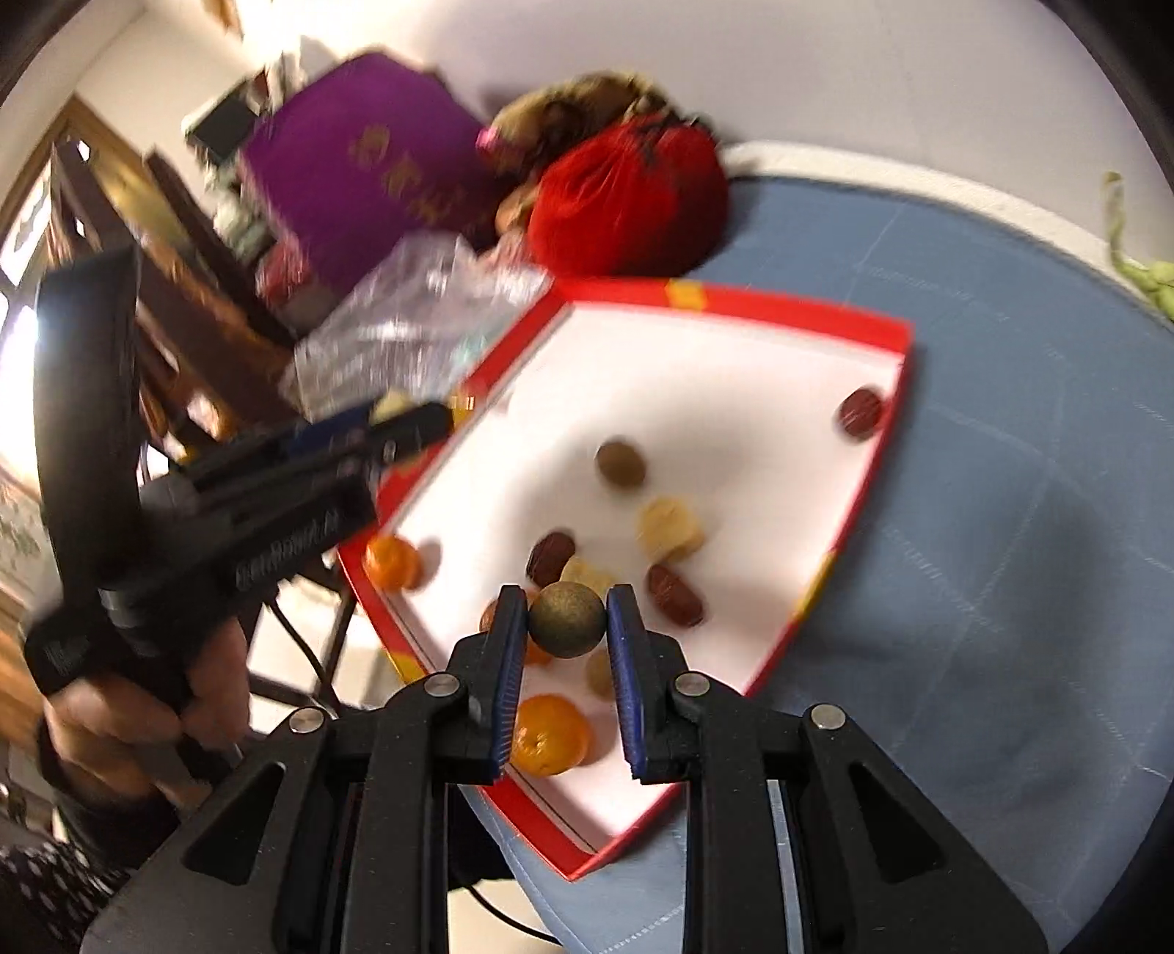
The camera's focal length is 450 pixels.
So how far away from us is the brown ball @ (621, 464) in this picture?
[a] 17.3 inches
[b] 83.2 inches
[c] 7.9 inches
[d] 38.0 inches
c
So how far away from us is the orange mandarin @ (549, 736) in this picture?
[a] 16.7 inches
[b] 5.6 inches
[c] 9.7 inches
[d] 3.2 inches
b
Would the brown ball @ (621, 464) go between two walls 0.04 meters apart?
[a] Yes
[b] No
a
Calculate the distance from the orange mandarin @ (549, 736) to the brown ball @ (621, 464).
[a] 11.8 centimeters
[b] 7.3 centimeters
a
